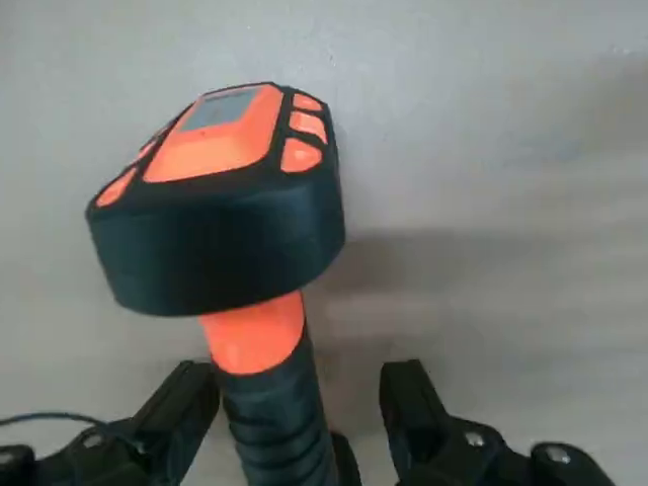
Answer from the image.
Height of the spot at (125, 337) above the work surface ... 0 mm.
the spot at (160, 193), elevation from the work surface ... 87 mm.
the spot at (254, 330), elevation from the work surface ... 76 mm.
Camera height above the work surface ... 181 mm.
